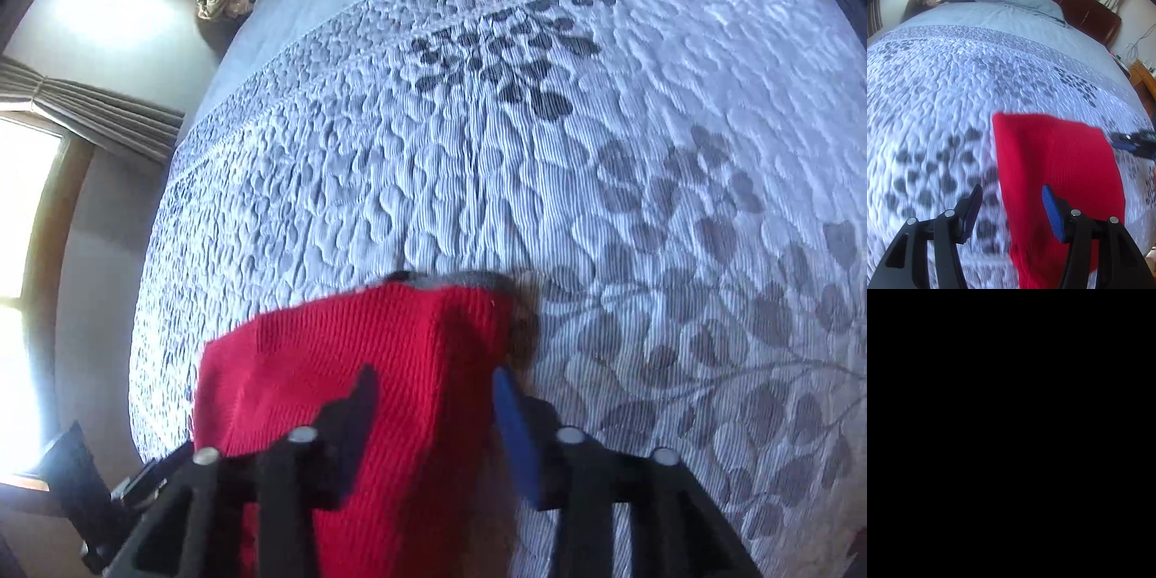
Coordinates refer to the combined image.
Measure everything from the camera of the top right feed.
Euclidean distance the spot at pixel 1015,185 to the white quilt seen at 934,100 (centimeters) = 18.7
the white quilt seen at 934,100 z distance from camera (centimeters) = 19.6
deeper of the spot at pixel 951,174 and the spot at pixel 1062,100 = spot at pixel 1062,100
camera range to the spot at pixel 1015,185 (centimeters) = 14.9
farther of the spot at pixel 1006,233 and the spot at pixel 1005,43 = spot at pixel 1005,43
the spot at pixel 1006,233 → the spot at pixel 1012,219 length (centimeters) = 2.4
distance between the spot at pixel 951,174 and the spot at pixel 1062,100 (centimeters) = 29.8
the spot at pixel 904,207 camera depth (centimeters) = 11.0
